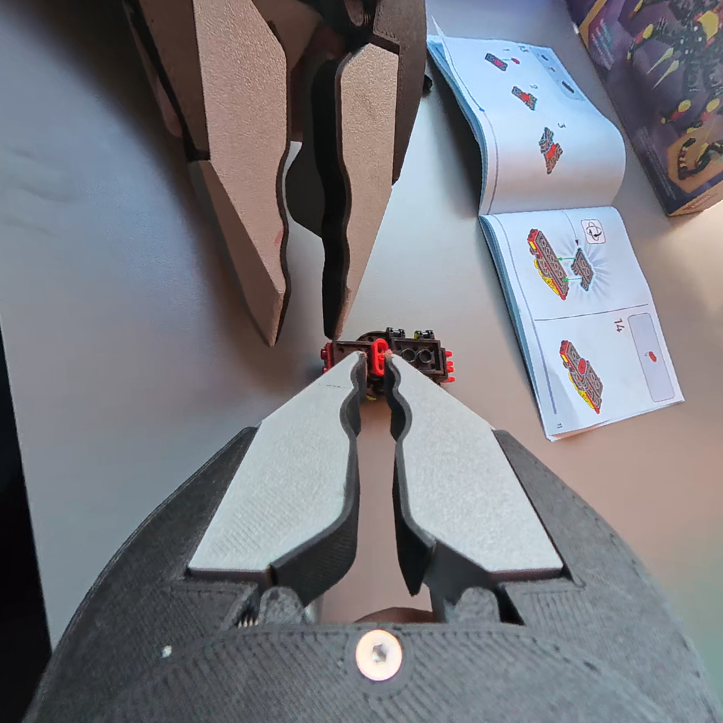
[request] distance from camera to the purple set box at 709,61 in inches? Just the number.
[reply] 9.0
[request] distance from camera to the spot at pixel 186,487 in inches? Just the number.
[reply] 3.1
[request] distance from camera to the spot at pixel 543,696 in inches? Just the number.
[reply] 1.6
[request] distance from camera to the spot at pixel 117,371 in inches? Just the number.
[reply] 6.3
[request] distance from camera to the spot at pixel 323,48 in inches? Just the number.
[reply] 5.7
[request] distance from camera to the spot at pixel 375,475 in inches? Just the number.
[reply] 6.7
